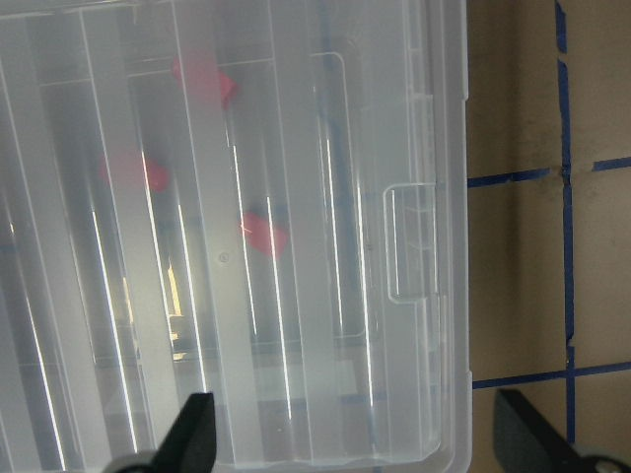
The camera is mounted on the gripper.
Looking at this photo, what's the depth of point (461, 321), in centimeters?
33.0 cm.

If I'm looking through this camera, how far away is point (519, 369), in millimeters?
537 mm.

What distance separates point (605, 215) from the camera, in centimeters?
49.9 cm.

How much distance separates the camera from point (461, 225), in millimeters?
313 mm.

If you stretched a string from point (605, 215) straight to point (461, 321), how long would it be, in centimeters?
28.3 cm.

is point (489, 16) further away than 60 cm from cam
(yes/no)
No.

